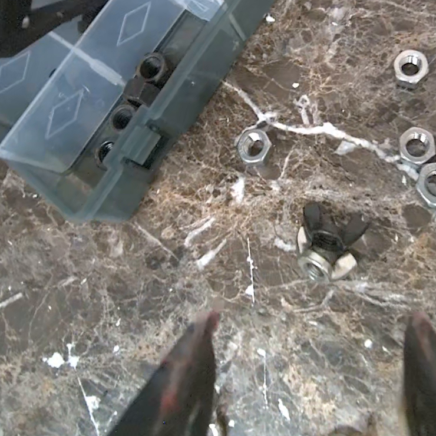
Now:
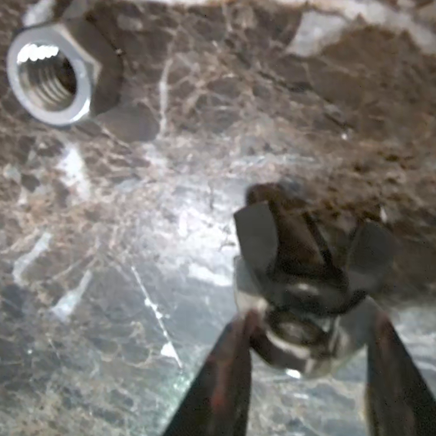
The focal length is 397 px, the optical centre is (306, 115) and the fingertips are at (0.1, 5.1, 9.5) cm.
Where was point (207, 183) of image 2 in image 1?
[293, 199]
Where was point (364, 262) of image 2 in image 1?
[353, 231]
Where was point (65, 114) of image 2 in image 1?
[254, 158]
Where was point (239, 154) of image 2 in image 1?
[309, 188]
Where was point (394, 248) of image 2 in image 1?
[365, 232]
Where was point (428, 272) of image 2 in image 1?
[379, 248]
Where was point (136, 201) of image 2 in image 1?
[261, 205]
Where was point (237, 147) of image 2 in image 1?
[309, 185]
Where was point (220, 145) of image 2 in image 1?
[302, 184]
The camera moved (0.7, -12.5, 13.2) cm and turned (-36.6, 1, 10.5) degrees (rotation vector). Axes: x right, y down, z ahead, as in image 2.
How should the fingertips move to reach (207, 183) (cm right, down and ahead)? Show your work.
In image 1: (293, 199)
Lens distortion: small
Without the rotation = (293, 199) rotated by (36.6, -1, -10.5) degrees = (276, -64)
Parallax in y = -64 - 183 = -247 px
Pixels from centre = -64 - 115 = -179 px
Depth = (focal length * move down - pixels from centre * move ahead) / parallax = (397 * (-12.5) - (-179) * 13.2) / (-247) = (-4962.5 - (-2362.8)) / (-247) = -2599.7 / (-247) = 10.5 cm
Right of the camera = (x - centre x) * depth / focal length = (207 - 306) * 10.5 / 397 = -2.6 cm
Down from the camera = (y - centre y) * depth / focal length = (183 - 115) * 10.5 / 397 = 1.8 cm
Offset = (right, down, depth) - fingertips = (-2.6, 1.8, 10.5) - (0.1, 5.1, 9.5) = (-2.7, -3.3, 1.0) cm
Between the fingers? no
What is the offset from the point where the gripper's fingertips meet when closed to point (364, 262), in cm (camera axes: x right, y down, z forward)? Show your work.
In image 1: (353, 231)
Lens distortion: small
Without the rotation = (353, 231) rotated by (36.6, -1, -10.5) degrees = (344, -41)
Parallax in y = -41 - 262 = -303 px
Pixels from centre = -41 - 115 = -156 px
Depth = (focal length * move down - pixels from centre * move ahead) / parallax = (397 * (-12.5) - (-156) * 13.2) / (-303) = (-4962.5 - (-2059.2)) / (-303) = -2903.3 / (-303) = 9.6 cm
Right of the camera ≈ 1.4 cm
Down from the camera ≈ 3.3 cm
Offset = (right, down, depth) - fingertips = (1.4, 3.3, 9.6) - (0.1, 5.1, 9.5) = (1.3, -1.8, 0.1) cm
Between the fingers? maybe
